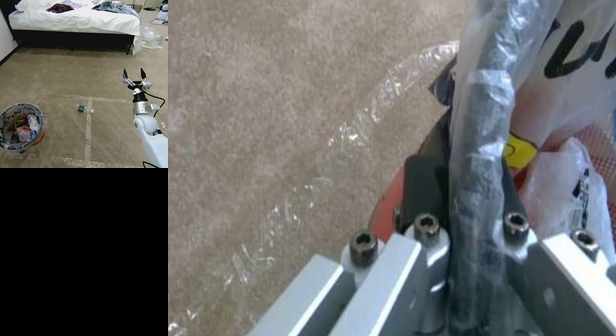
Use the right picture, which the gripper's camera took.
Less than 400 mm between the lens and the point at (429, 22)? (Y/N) N
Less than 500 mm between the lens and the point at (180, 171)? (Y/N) Y
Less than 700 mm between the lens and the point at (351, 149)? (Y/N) Y
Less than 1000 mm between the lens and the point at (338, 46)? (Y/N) Y
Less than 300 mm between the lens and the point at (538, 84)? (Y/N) Y
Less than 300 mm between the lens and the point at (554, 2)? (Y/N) Y
